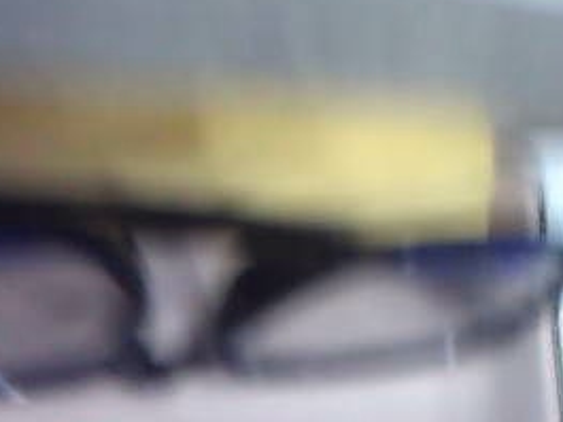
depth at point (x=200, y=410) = 0.180 meters
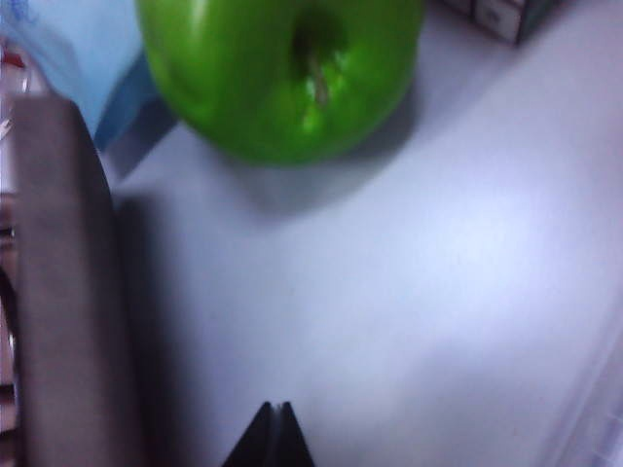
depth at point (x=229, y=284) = 0.160 meters
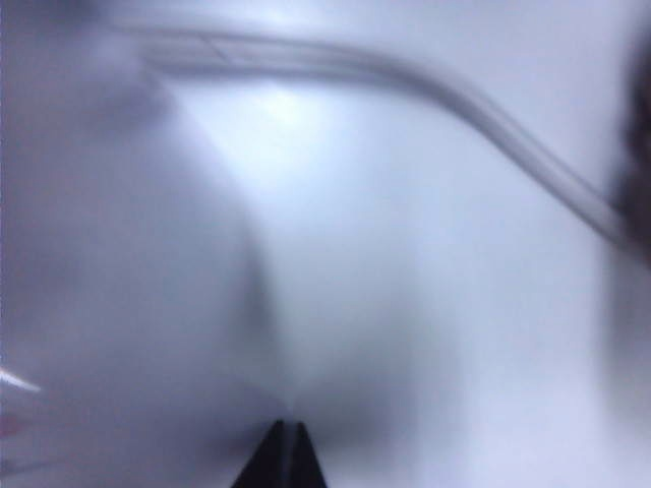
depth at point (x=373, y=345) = 0.109 meters
